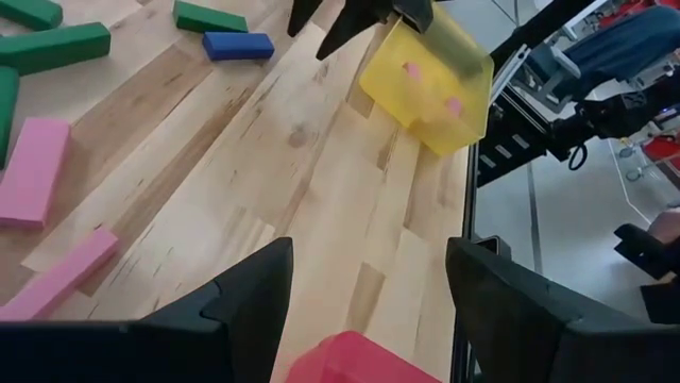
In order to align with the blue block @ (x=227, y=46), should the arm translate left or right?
Left
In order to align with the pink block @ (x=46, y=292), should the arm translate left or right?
Left
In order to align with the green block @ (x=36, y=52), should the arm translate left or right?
Left
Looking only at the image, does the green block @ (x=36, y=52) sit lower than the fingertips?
No
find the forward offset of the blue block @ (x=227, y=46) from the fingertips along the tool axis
289 millimetres
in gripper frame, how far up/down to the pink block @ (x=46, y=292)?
Down by 63 millimetres
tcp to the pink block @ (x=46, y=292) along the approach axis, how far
66 millimetres
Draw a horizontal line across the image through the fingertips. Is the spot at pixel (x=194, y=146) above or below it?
Above
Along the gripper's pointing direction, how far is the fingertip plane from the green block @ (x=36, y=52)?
171 millimetres
